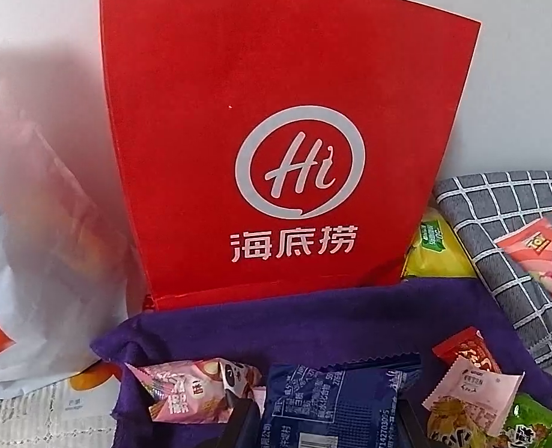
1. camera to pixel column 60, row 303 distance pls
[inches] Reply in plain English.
Pixel column 60, row 303 lies at roughly 8.7 in from the camera.
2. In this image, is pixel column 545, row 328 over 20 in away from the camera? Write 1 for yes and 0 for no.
0
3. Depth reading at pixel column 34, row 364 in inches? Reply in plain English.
In camera coordinates, pixel column 34, row 364 has a depth of 8.7 in.
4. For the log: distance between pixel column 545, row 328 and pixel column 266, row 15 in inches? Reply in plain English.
Straight-line distance, pixel column 545, row 328 to pixel column 266, row 15: 13.9 in.
